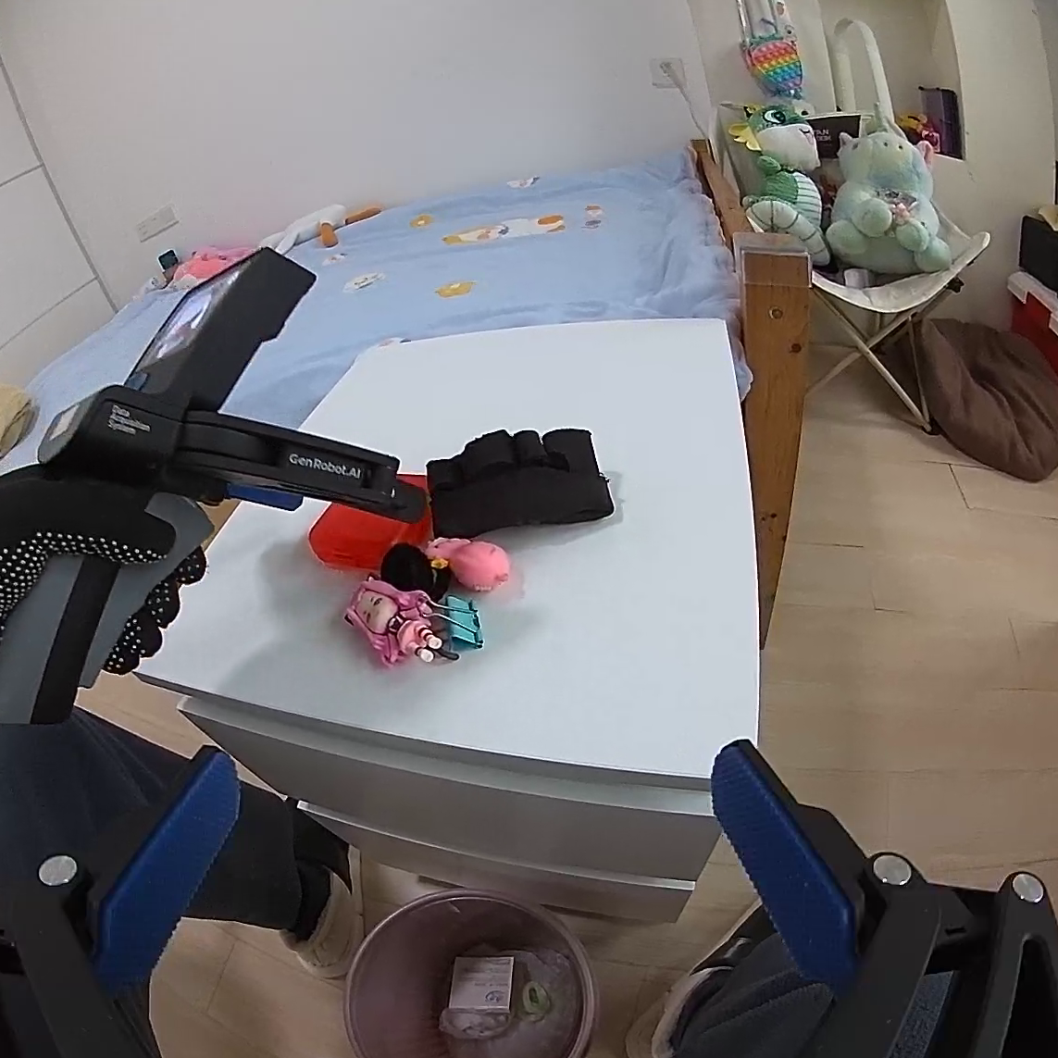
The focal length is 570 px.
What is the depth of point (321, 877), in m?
0.584
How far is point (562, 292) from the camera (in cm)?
70.5
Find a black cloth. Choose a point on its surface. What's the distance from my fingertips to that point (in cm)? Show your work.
Where the fingertips would meet: pixel (475, 747), depth: about 12.9 cm
Black cloth: pixel (504, 481), depth: about 27.5 cm
Ahead = object depth - fingertip depth = 27.5 - 12.9 = 14.6 cm
Right of the fingertips: about 1.5 cm
Down from the fingertips: about -8.9 cm
Straight-line distance = sqrt(ahead^2 + right^2 + down^2) = sqrt(14.6^2 + 1.5^2 + (-8.9)^2) = 17.2 cm
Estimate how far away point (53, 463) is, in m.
0.154
